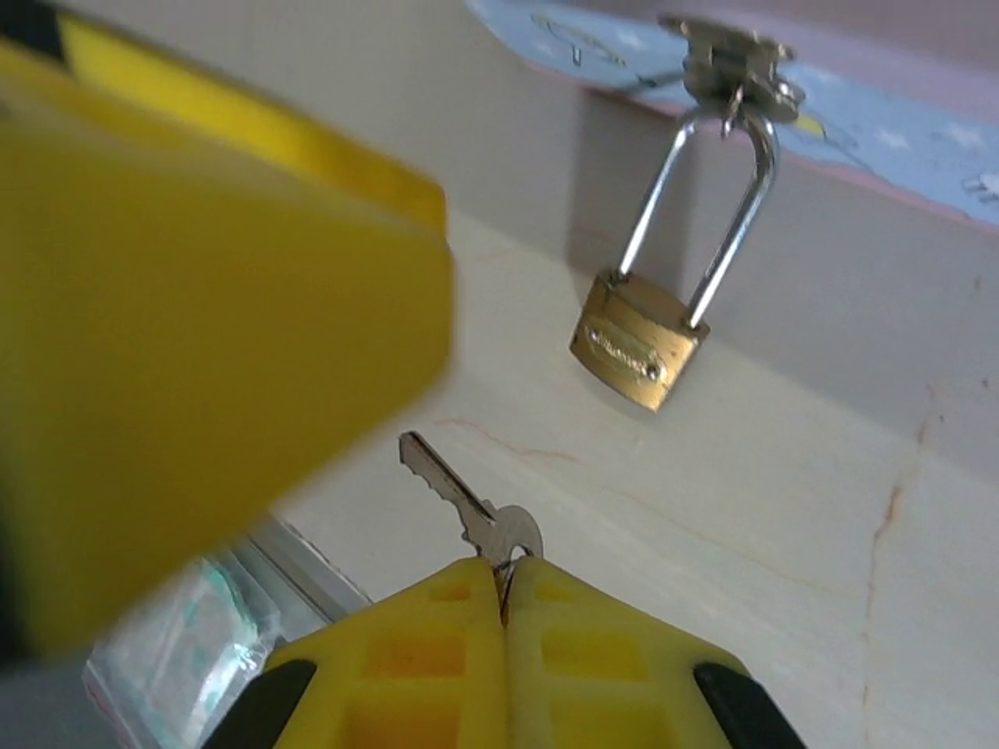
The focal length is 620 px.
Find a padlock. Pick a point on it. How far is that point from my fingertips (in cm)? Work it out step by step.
Where the fingertips would meet: at (505, 593), depth ≈ 9.4 cm
Padlock: at (636, 339), depth ≈ 14.9 cm
Ahead = object depth - fingertip depth = 14.9 - 9.4 = 5.5 cm
Right of the fingertips ≈ 3.2 cm
Down from the fingertips ≈ -4.2 cm
Distance = sqrt(ahead^2 + right^2 + down^2) = sqrt(5.5^2 + 3.2^2 + (-4.2)^2) = 7.6 cm
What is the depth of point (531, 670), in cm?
6.3
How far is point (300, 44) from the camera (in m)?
0.227
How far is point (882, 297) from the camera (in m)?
0.140
